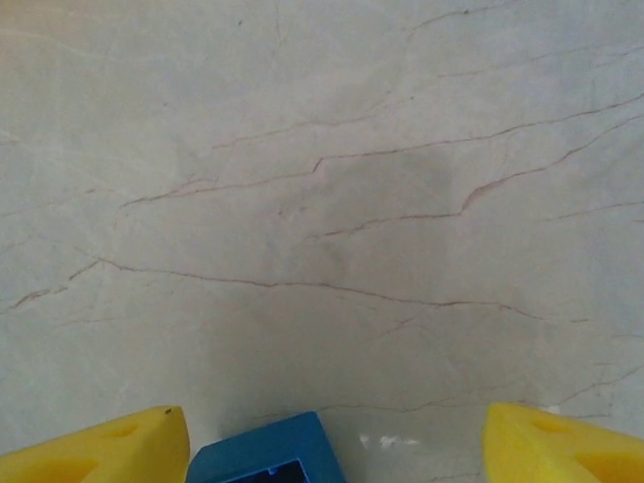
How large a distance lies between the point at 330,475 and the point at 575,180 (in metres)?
0.086

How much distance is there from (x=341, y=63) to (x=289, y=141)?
0.021 m

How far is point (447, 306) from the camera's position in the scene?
0.347ft

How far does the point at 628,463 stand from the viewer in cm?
6.8

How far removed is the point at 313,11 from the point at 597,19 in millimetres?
60

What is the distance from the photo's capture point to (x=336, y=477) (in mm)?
106

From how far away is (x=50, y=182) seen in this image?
0.379 feet

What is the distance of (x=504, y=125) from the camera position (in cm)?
10.0

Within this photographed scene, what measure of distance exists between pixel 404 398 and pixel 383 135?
0.062 m

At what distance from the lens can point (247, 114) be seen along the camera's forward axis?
108mm

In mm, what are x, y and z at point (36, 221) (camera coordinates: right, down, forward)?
(-73, -5, 117)

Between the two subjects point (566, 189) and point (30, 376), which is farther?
point (30, 376)

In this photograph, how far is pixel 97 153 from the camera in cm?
11.3

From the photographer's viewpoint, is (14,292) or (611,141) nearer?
(611,141)

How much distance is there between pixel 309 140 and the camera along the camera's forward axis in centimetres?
10.6

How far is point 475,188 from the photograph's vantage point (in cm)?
10.3

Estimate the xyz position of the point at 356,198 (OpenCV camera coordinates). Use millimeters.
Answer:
(8, -10, 106)

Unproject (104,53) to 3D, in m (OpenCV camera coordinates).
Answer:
(-0.052, -0.045, 0.111)

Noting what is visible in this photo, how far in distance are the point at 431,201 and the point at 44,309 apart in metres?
0.102

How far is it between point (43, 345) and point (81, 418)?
0.022 m
